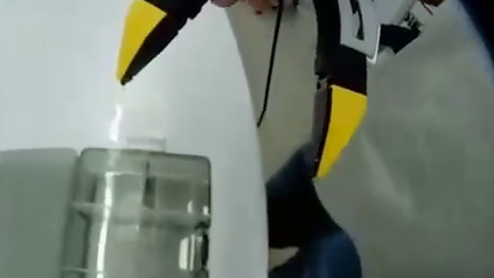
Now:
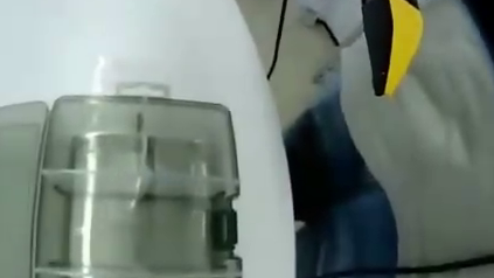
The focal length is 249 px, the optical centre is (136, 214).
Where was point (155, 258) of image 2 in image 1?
[150, 269]
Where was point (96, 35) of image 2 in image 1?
[114, 87]
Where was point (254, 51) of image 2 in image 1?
[248, 104]
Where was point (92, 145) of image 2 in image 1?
[108, 182]
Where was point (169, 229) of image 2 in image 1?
[162, 248]
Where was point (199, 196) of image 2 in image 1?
[185, 226]
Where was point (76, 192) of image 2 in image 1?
[95, 218]
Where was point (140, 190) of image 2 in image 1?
[142, 218]
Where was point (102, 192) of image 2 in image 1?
[114, 219]
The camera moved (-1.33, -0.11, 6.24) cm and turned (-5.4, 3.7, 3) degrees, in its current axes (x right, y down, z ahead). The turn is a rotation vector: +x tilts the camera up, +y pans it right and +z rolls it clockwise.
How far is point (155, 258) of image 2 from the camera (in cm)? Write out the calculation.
Same point in image 1: (150, 269)
Lens distortion: small
With the camera's turn undone = (150, 269) rotated by (5.4, -3.7, -3) degrees = (136, 244)
Parallax in x = 136 - 155 = -19 px
Pixels from centre = 136 - 136 = 0 px
Depth = (focal length · move right - pixels from centre · move ahead) / parallax = (249 · (-1.33) - 0 · 6.24) / (-19) = (-331.17 - 0) / (-19) = -331.17 / (-19) = 17.4 cm
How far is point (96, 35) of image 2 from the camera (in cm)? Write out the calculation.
Same point in image 1: (114, 87)
Lens distortion: too large to triangulate
Depth by eye ≈ 20.7 cm
